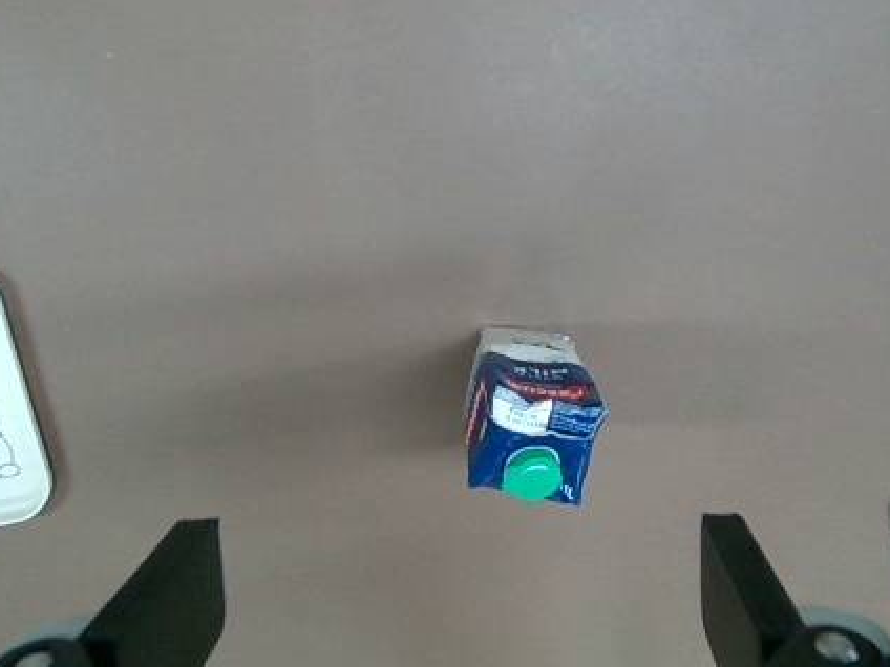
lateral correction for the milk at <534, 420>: right
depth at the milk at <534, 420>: 46.6 cm
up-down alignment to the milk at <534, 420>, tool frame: down: 8.2 cm
